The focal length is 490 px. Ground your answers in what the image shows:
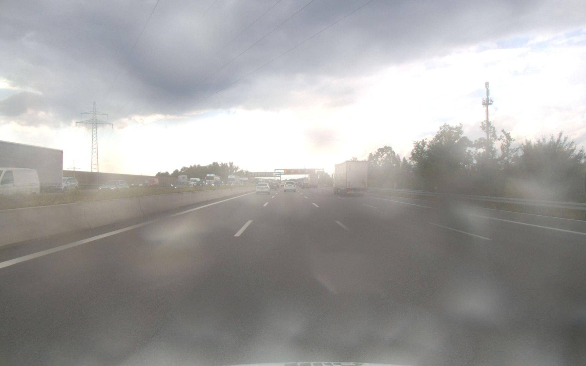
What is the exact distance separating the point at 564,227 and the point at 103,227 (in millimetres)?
16048

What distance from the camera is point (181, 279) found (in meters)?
7.73

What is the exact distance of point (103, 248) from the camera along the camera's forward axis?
11.2 metres

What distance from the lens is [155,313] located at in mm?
5710

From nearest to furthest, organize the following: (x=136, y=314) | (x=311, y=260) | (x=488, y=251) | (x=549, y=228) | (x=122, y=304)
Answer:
(x=136, y=314) → (x=122, y=304) → (x=311, y=260) → (x=488, y=251) → (x=549, y=228)

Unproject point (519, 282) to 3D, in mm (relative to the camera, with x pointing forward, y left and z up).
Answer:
(7656, -3449, -1524)

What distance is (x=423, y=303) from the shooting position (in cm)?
631

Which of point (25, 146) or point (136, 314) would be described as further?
point (25, 146)

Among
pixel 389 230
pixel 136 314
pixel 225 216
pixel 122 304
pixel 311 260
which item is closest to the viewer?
pixel 136 314

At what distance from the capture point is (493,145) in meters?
69.6

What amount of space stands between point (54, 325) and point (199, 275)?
2.90 m

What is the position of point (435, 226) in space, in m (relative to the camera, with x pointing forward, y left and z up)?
(17.99, -5.02, -1.60)

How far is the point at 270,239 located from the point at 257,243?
2.79 ft

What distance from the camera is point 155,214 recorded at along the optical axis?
75.1 feet

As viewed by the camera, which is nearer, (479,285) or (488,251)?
(479,285)

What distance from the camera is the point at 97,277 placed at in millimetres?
7863

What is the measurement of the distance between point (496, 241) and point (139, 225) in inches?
455

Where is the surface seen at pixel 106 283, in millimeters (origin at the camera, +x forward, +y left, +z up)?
(7363, 2863, -1476)

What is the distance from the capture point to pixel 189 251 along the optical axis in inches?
428

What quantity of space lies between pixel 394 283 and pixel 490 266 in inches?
102

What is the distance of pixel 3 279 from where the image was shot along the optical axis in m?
7.74

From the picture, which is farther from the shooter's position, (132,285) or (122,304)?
(132,285)

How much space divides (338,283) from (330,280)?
0.18 metres
